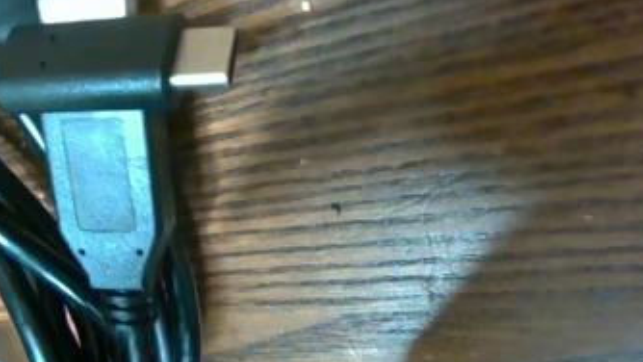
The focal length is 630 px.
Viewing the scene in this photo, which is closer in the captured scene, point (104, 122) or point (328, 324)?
point (104, 122)

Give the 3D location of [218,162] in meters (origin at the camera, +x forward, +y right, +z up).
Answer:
(0.096, -0.016, 0.003)

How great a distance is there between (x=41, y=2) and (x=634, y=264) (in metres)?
0.086

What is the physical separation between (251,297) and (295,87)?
0.126 feet

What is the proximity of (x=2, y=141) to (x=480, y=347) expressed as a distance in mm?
89

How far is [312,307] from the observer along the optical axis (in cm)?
10.2

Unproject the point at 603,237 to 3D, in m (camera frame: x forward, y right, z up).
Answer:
(0.082, 0.034, -0.007)

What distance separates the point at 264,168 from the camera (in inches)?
3.70

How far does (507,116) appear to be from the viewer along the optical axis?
0.262 ft

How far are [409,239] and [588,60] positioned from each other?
0.104ft

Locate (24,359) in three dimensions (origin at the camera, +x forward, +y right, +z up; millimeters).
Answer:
(139, -71, -43)

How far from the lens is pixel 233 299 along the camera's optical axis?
0.107 metres

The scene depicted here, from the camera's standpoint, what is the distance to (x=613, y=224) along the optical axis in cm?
8.1

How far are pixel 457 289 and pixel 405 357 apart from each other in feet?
0.052

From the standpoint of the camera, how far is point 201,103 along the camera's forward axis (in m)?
0.093

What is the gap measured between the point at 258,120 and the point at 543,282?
0.146ft

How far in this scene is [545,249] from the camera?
0.279 ft

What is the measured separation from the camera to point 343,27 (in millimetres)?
82

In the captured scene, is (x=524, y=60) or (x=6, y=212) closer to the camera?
(x=524, y=60)

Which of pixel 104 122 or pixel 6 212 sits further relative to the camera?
pixel 6 212

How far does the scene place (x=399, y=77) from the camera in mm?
82
